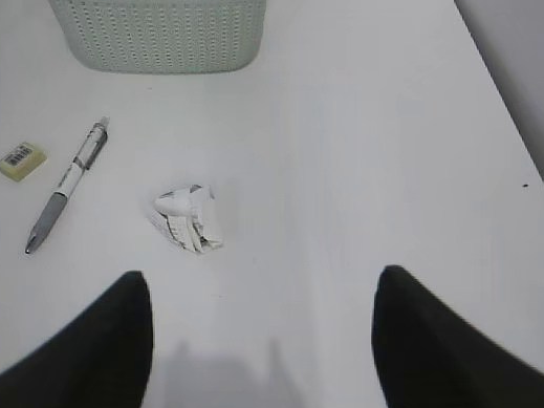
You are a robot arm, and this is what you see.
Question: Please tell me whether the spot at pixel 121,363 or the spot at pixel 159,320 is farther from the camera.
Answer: spot at pixel 159,320

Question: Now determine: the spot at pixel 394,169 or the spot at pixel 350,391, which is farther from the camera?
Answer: spot at pixel 394,169

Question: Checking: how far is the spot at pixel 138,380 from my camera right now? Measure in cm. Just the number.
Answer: 10.8

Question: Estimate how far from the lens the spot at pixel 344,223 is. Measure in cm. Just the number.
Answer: 41.2

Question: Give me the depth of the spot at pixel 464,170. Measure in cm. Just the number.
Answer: 45.2

